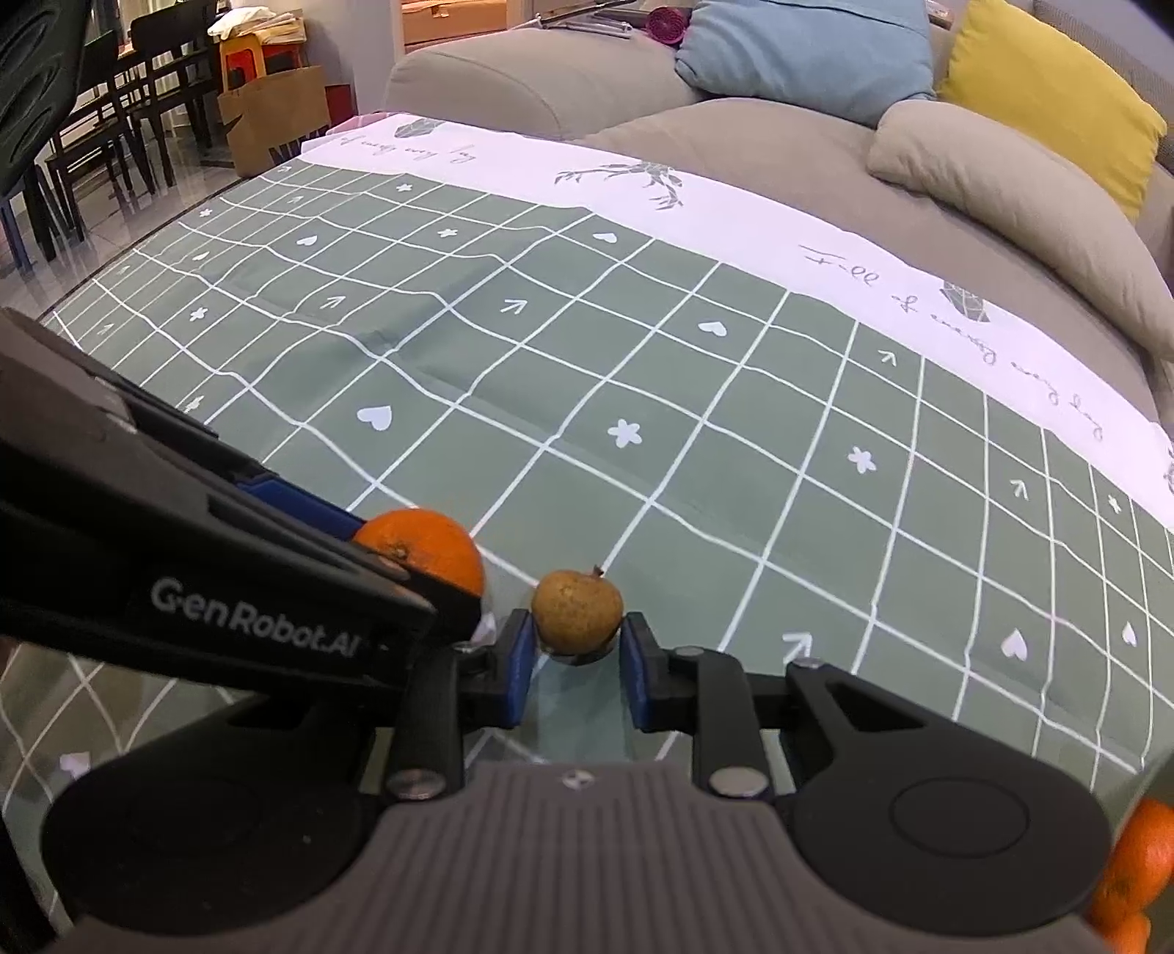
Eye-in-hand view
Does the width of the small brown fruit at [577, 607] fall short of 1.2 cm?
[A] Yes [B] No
[B] No
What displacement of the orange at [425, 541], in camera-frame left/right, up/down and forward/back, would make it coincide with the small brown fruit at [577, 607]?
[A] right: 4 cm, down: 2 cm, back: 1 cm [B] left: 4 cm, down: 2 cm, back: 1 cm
[A] right: 4 cm, down: 2 cm, back: 1 cm
